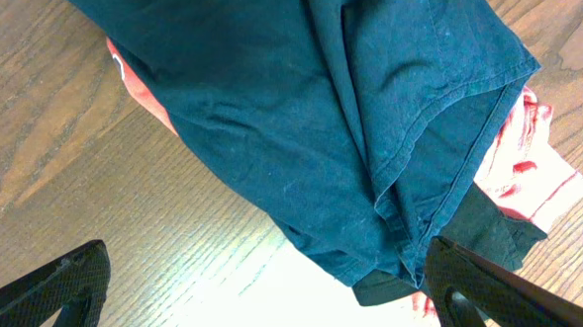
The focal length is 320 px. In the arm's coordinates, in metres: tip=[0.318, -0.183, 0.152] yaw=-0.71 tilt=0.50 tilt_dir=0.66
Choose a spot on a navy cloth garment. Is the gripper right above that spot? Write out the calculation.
Navy cloth garment: pixel (337, 79)
Going straight down, the gripper lands at: (242, 203)
Gap right in the picture: about 0.060 m
Gap up in the picture: about 0.088 m
Picture right, in the arm's axes = (cos(yaw), sin(yaw)) = (cos(-0.71), sin(-0.71)) = (0.758, -0.652)
Picture up, in the arm's axes = (-sin(yaw), cos(yaw)) = (0.652, 0.758)
Move = gap right * picture right + gap up * picture up = 0.060 * (0.758, -0.652) + 0.088 * (0.652, 0.758) = (0.103, 0.028) m
Target = tip + move = (0.318, -0.183) + (0.103, 0.028) = (0.421, -0.155) m
Distance to move = sqrt(0.103^2 + 0.028^2) = 0.107 m
Lined up (within 0.02 m)? 0.107 >= 0.02, so no
